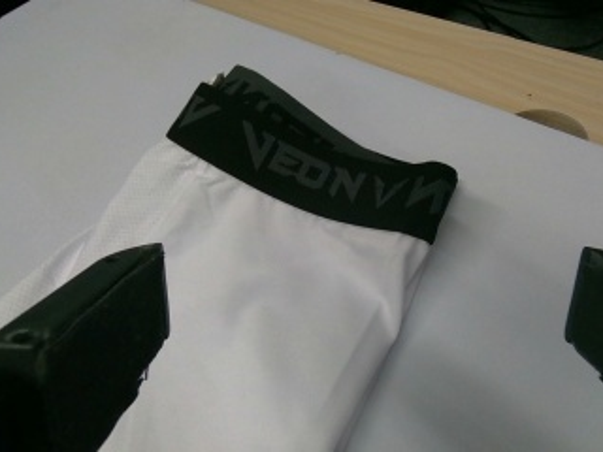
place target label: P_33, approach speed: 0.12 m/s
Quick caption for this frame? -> A wrist-camera view of a folded white garment with a black waistband lying on a light surface between two gripper jaws.
How far is the waistband seen at (321, 177) from me, looking through this camera, in millimetres? A rough figure will do. Just the number. -> 203
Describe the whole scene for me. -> A folded white garment with a dark, lettered elastic band lies on a pale, flat surface. Two dark gripper jaws come in from the left and right edges. A strip of light wood-look surface and some dark cables show at the top.
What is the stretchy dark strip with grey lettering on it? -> It's the elastic waistband of a white garment.
The spot at (61, 93) is it farther from camera than the spot at (155, 221)? Return a boolean. -> true
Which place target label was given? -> The place target label is P_33.
